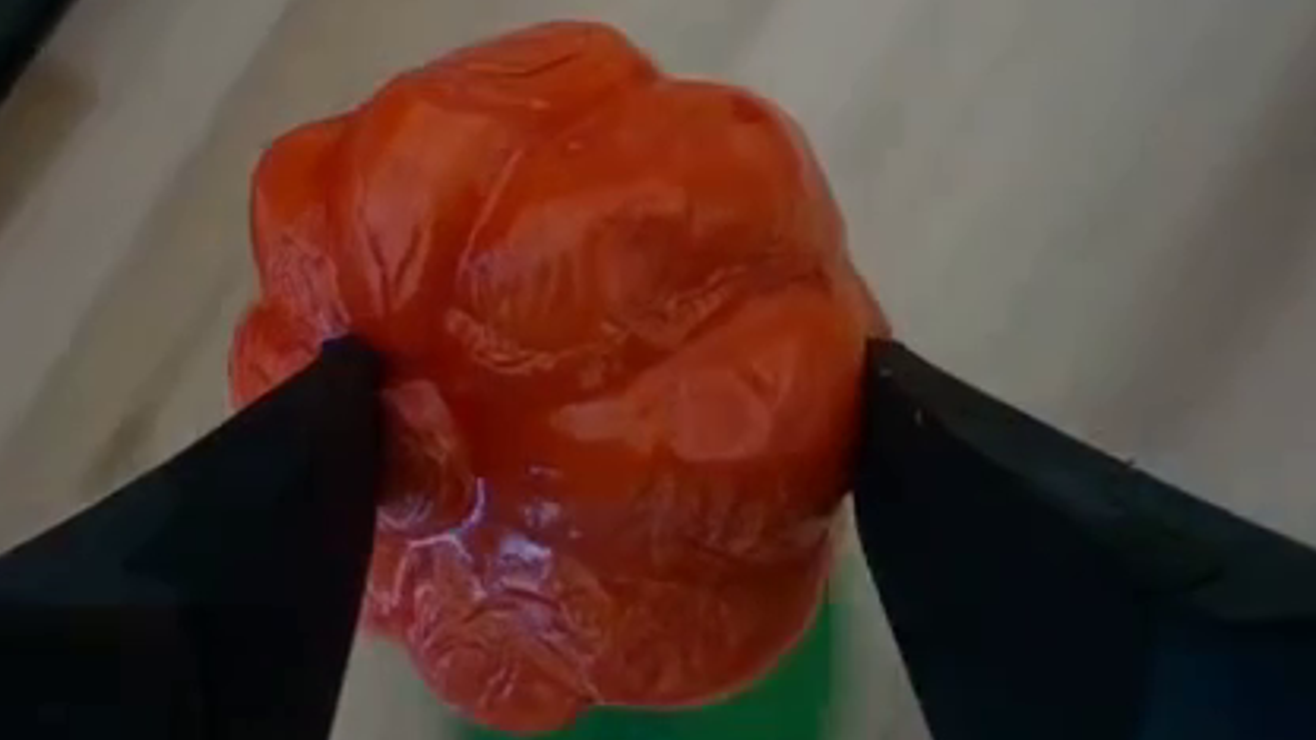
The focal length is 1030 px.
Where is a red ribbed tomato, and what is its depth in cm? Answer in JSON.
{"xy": [558, 355], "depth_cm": 9.5}
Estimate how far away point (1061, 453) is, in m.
0.079
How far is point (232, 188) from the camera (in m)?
0.224
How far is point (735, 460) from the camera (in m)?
0.092
